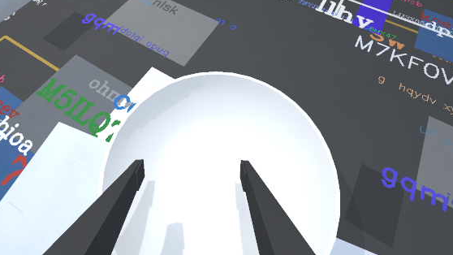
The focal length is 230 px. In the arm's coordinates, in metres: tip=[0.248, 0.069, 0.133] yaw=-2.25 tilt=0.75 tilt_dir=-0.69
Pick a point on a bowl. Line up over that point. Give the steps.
Bowl: pixel (204, 175)
Going straight down, the gripper lands at: (194, 178)
Offset right in the picture: about 0.009 m
Offset up in the picture: about 0.003 m
Picture right, in the arm's axes = (cos(yaw), sin(yaw)) = (cos(-2.25), sin(-2.25)) = (-0.628, -0.778)
Picture up, in the arm's axes = (-sin(yaw), cos(yaw)) = (0.778, -0.628)
Move = offset right * picture right + offset up * picture up = 0.009 * (-0.628, -0.778) + 0.003 * (0.778, -0.628) = (-0.003, -0.009) m
Target = tip + move = (0.248, 0.069) + (-0.003, -0.009) = (0.245, 0.060) m
Distance to move = sqrt((-0.003)^2 + (-0.009)^2) = 0.009 m
Lined up before the move (within 0.02 m)? 0.009 < 0.02, so yes
